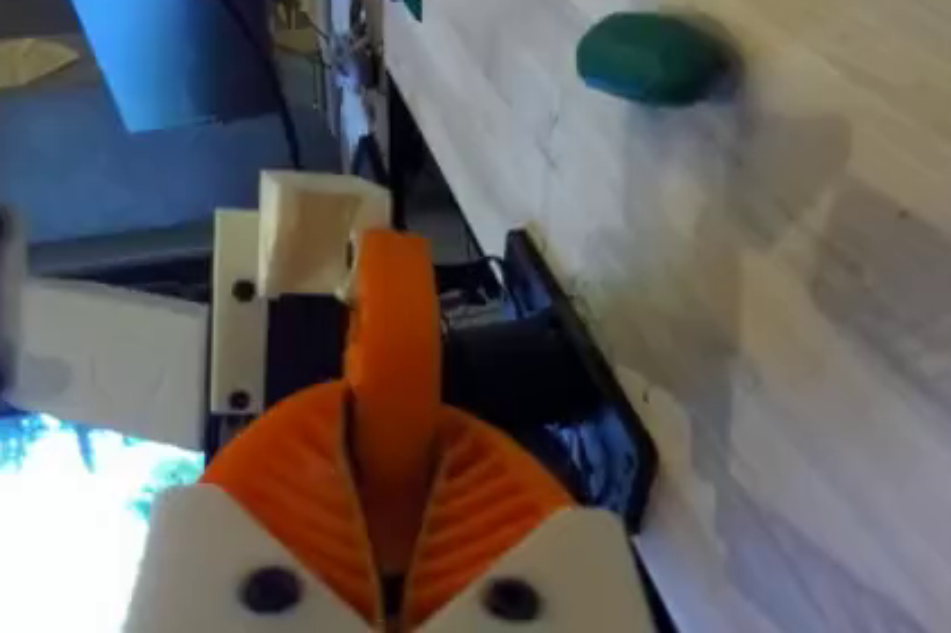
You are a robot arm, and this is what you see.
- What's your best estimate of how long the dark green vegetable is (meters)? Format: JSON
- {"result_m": 0.064}
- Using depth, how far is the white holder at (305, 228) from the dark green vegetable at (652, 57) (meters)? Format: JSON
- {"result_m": 0.139}
